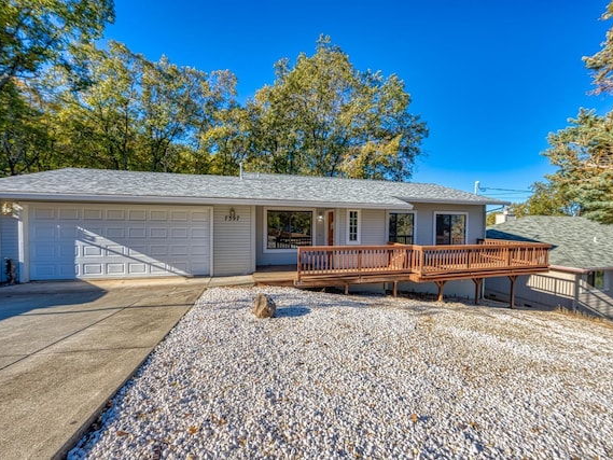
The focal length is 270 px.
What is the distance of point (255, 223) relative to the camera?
31.0ft

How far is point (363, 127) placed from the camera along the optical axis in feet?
68.9

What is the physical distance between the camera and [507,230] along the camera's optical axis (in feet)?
51.3

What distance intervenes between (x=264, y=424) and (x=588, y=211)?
10998 millimetres

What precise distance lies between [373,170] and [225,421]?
2016 centimetres

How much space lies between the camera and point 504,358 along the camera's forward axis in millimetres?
4183

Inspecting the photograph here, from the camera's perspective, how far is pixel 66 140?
16.8m

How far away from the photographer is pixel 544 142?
8981 mm

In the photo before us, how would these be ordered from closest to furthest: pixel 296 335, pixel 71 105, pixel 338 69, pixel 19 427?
pixel 19 427 → pixel 296 335 → pixel 71 105 → pixel 338 69

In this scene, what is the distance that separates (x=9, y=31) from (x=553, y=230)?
28.8 meters

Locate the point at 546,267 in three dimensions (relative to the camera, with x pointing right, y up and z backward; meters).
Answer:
(8.48, -1.32, -9.64)

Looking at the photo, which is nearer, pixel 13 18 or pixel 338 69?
pixel 13 18

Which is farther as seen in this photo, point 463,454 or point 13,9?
point 13,9

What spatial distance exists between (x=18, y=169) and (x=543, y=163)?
30252mm

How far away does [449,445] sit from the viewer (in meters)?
2.39

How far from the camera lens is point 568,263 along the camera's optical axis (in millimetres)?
10563

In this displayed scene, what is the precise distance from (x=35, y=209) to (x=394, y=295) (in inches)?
410

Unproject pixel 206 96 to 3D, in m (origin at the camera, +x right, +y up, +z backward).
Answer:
(-7.55, 10.06, -20.42)

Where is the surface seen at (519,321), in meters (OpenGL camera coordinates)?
(5.03, -2.15, -6.44)

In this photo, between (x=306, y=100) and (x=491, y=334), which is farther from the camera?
(x=306, y=100)

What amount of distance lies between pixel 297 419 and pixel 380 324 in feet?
10.1

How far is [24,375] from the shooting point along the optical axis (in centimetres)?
304

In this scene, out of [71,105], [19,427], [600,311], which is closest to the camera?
[19,427]
